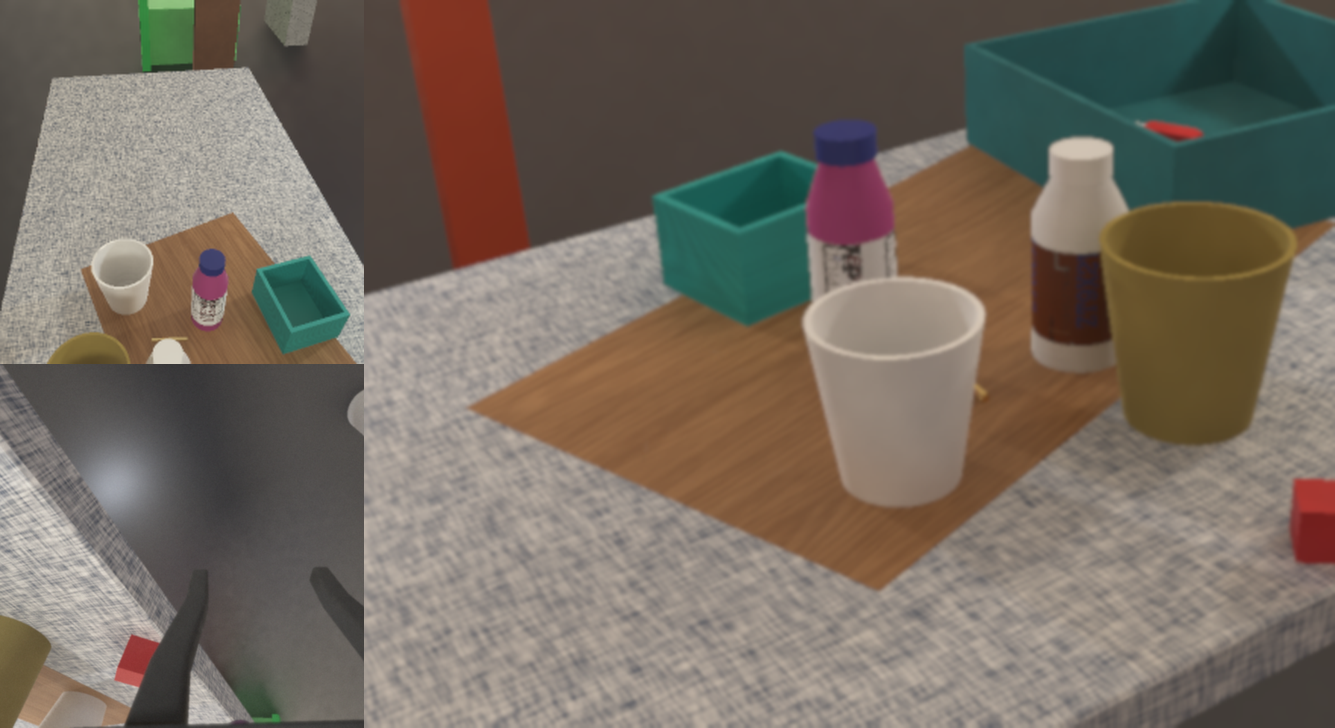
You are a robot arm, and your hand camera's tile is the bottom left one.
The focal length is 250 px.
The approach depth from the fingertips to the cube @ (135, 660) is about 15 mm.
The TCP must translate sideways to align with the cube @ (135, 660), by 75 mm left.
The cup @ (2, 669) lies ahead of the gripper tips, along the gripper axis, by 12 mm.
